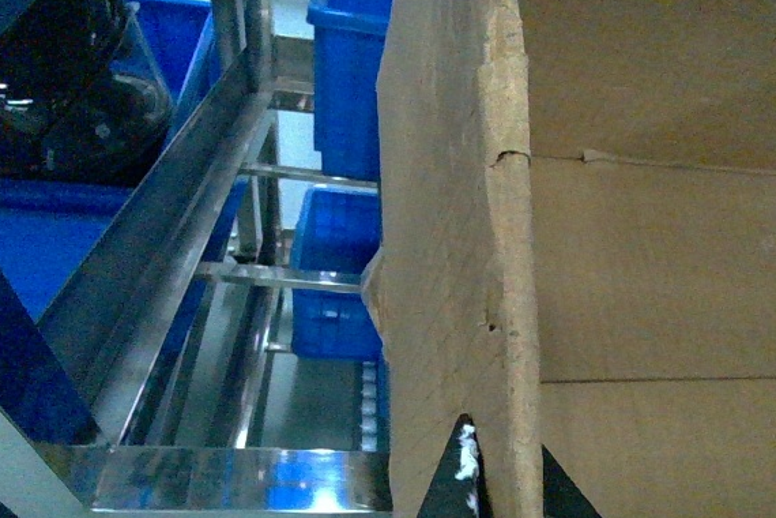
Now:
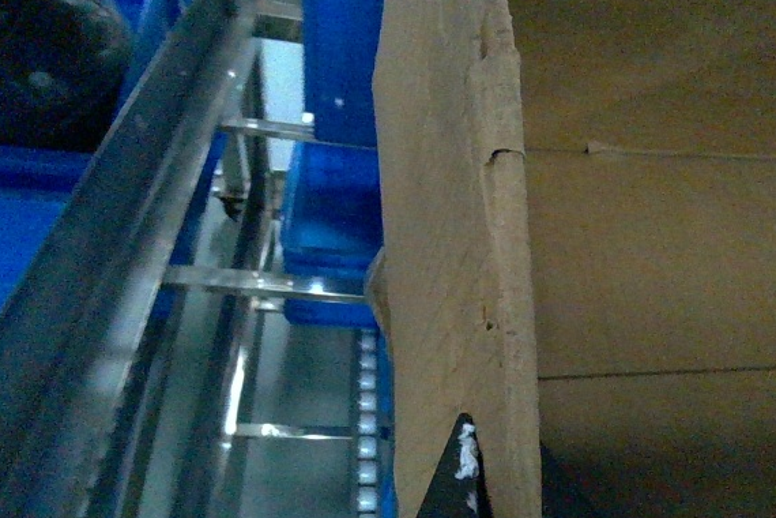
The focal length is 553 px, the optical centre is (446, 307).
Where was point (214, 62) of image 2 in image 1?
[237, 124]
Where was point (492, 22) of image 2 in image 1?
moved
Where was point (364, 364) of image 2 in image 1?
[364, 394]
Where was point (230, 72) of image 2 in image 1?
[252, 130]
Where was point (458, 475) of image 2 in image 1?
on the gripper
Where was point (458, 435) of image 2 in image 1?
on the gripper
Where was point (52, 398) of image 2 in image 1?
[113, 334]
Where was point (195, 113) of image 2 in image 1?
[224, 156]
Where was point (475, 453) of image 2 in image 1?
on the gripper
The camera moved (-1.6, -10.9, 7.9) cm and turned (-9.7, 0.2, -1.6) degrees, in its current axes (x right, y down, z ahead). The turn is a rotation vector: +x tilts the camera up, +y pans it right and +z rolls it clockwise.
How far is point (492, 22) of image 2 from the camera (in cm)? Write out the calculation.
In image 1: it moved, so can't triangulate
Depth by eye ~ 8.9 cm
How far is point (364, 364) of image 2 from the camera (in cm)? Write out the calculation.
In image 1: (364, 394)
Lens distortion: small
Corrected for the turn = (364, 394) rotated by (9.7, -0.2, 1.6) degrees = (362, 297)
Parallax in y = 297 - 364 = -67 px
Pixels from centre = 297 - 307 = -10 px
Depth = (focal length * move down - pixels from centre * move ahead) / parallax = (553 * (-10.9) - (-10) * 7.9) / (-67) = (-6027.7 - (-79)) / (-67) = -5948.7 / (-67) = 88.8 cm
